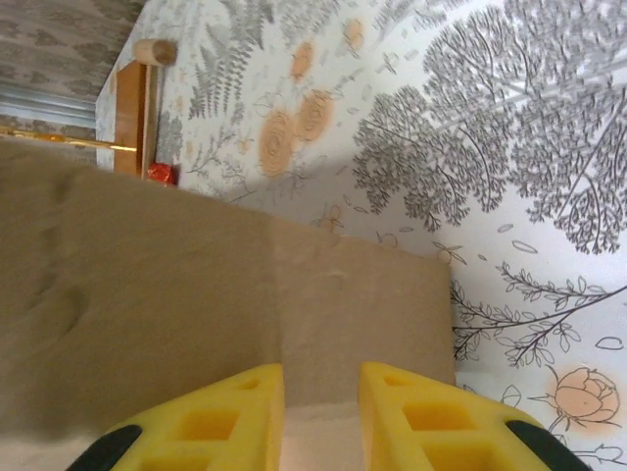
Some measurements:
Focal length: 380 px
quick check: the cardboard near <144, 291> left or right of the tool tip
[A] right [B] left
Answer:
B
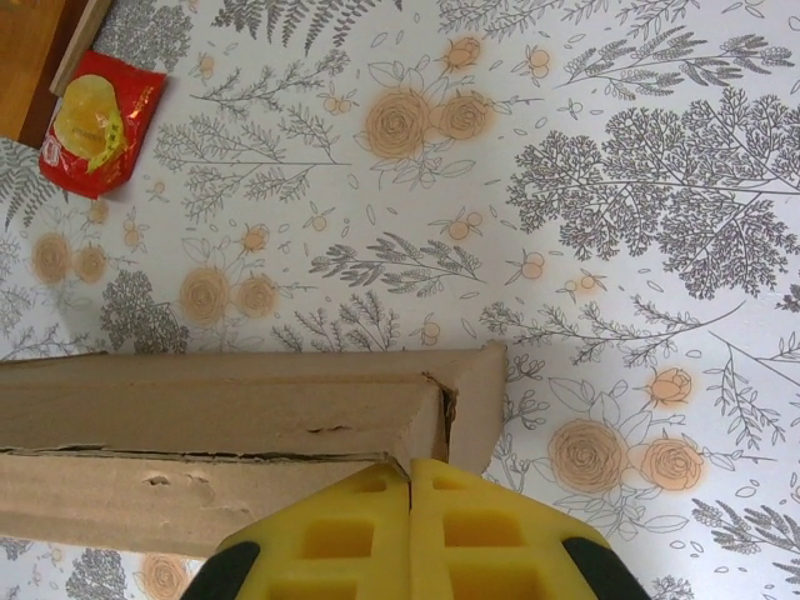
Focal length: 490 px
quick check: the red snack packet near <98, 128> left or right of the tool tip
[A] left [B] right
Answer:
A
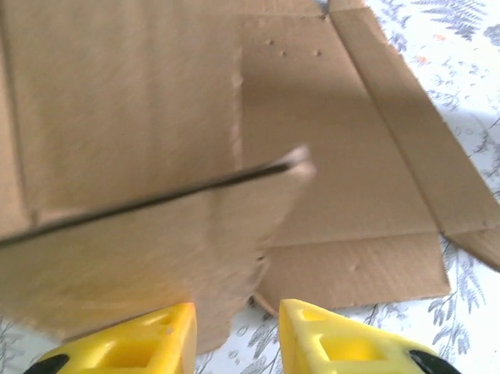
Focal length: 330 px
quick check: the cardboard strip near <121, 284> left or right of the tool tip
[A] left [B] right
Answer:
A
